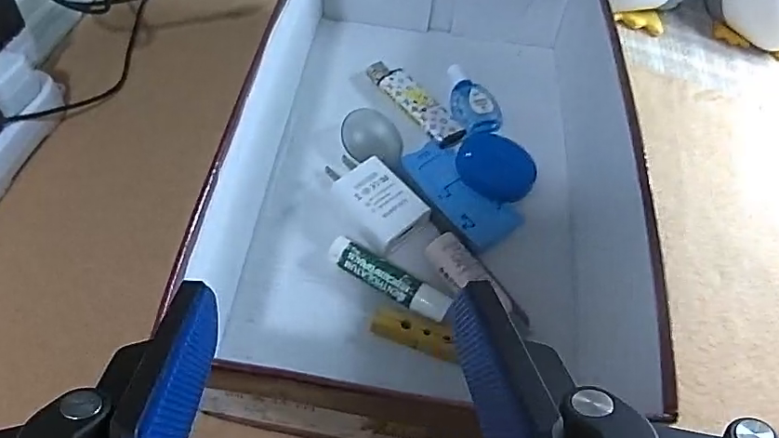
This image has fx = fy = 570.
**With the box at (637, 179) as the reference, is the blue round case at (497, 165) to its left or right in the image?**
left

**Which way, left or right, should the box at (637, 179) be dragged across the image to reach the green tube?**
left

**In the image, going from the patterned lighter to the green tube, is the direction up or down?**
down

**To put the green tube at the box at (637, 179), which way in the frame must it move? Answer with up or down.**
up

